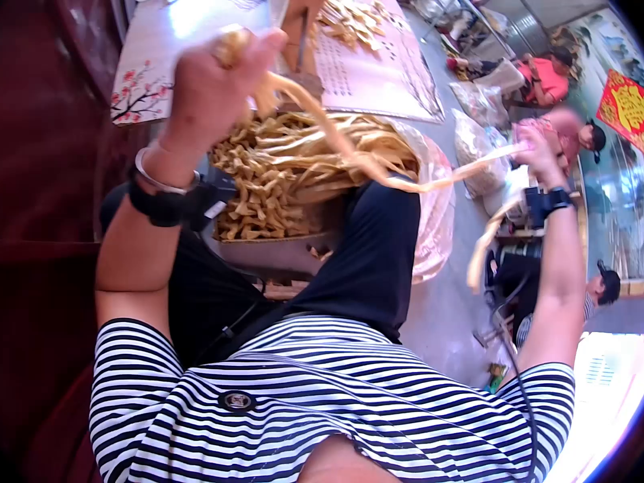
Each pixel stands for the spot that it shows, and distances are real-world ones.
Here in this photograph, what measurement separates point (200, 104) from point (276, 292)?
41.1 cm

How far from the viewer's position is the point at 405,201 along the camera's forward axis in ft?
1.38

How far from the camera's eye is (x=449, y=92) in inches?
51.18

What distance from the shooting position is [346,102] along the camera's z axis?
337mm

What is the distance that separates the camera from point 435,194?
1.754 feet

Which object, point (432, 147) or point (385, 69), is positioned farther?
point (432, 147)

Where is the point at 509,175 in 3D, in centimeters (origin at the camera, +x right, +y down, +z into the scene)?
(114.6, -36.9, 113.7)

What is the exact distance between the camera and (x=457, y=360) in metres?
1.18

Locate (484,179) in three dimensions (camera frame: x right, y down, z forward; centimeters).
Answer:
(91.9, -32.7, 113.7)

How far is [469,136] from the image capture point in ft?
3.81

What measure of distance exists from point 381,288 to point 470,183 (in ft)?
3.89

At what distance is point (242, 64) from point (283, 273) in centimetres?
70.3

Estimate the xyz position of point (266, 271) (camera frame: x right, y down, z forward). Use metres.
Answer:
(-0.179, 0.096, 0.780)

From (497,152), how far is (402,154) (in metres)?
0.22

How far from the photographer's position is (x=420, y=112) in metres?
0.41

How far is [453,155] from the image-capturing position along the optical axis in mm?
1238

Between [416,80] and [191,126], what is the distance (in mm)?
472

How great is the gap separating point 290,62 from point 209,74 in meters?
0.21

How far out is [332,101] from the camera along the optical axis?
1.070 feet
